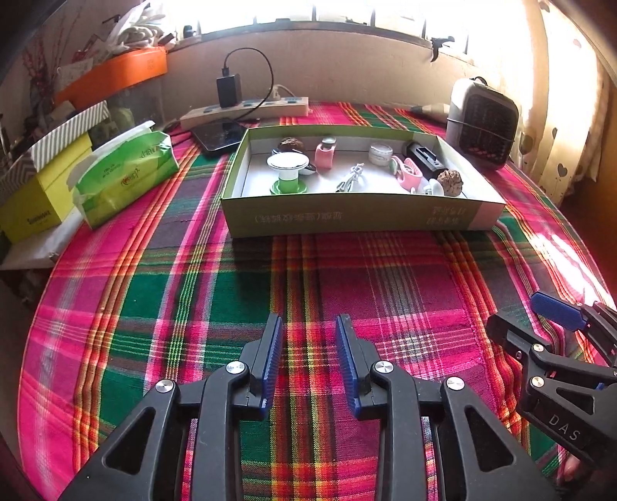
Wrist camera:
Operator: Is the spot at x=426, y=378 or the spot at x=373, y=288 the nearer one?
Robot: the spot at x=426, y=378
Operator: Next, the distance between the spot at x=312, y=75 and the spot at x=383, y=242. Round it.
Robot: roughly 0.51 meters
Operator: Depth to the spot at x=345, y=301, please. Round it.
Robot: roughly 0.14 meters
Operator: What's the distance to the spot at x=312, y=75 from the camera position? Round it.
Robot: roughly 0.44 meters
